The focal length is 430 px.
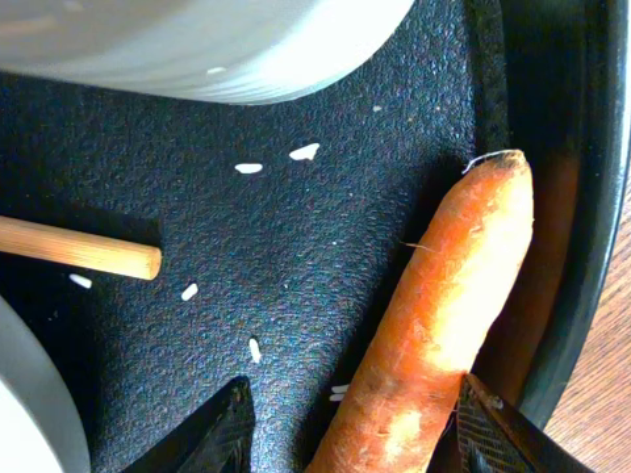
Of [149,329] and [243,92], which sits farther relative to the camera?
[149,329]

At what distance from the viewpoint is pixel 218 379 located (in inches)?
4.90

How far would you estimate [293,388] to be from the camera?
0.12m

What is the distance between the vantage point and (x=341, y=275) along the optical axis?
108 mm

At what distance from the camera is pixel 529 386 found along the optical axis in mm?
98

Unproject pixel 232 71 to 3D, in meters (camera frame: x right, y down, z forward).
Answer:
(-0.017, -0.033, 0.088)

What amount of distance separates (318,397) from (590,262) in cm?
8.1

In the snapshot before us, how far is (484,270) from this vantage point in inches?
3.31

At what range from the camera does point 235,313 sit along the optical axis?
0.378 ft

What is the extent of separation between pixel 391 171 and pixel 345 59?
0.03 m

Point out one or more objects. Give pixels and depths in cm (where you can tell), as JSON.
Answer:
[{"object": "orange carrot", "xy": [442, 309], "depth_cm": 8.7}, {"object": "white dish", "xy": [199, 47]}, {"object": "wooden stick", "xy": [42, 243], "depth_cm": 10.8}]

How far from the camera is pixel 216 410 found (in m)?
0.07

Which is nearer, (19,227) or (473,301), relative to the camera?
(473,301)

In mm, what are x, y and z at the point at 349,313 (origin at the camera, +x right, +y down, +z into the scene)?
(9, 20, 112)

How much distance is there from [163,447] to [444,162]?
3.00 inches

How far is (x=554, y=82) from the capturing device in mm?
78
